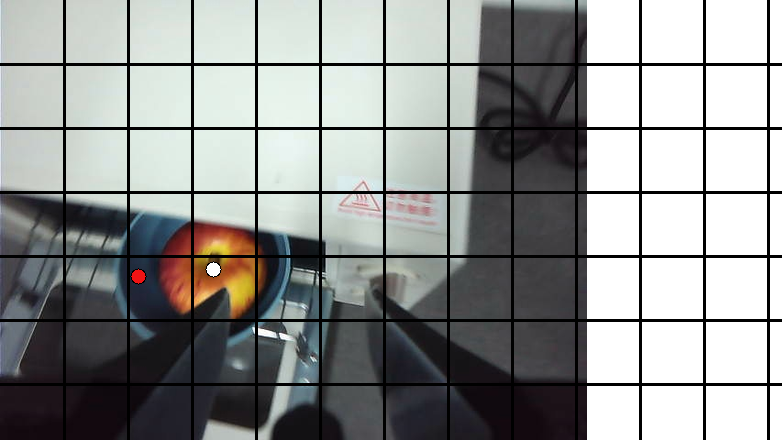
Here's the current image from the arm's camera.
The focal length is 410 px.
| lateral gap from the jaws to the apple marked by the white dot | Left: 5.6 cm. |
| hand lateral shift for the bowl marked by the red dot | Left: 11.1 cm. |
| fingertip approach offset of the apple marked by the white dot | 12.2 cm. |
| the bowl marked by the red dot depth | 28.5 cm. |
